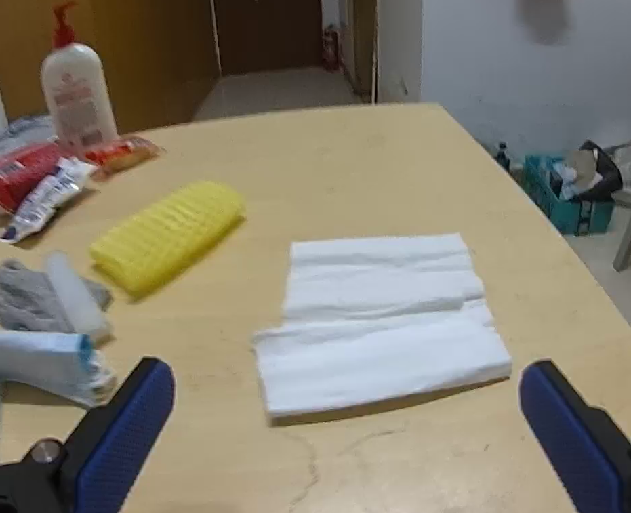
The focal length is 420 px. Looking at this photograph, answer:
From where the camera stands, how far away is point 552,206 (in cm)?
143.9

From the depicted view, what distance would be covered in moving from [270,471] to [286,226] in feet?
0.601

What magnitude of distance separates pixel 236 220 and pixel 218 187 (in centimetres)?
2.9

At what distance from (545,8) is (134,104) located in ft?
6.170

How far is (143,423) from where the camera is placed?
3.62 inches

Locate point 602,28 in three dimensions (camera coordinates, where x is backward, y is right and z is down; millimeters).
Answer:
(-1261, 1212, -978)

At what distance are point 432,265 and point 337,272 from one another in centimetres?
5.9

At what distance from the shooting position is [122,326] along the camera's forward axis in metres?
0.234

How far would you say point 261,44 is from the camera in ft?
11.980

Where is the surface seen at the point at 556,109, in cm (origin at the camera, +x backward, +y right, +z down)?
(-150.4, 104.1, -63.8)

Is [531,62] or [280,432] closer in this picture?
[280,432]

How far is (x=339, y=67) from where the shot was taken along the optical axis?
365.0cm

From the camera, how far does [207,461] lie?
16.5 centimetres

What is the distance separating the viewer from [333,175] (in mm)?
365

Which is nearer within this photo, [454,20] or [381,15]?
[454,20]

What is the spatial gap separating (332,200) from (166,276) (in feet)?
0.466

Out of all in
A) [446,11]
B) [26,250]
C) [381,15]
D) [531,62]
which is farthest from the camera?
[381,15]

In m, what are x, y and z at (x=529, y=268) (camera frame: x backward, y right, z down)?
(-0.246, 0.139, 0.008)

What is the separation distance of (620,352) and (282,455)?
0.616ft

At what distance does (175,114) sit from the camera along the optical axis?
2.415 meters

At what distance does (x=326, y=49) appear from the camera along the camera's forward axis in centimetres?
360.1

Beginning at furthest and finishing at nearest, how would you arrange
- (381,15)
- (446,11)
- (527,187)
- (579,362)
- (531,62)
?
(381,15) > (527,187) > (531,62) > (446,11) > (579,362)

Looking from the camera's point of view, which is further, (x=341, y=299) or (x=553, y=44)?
(x=553, y=44)
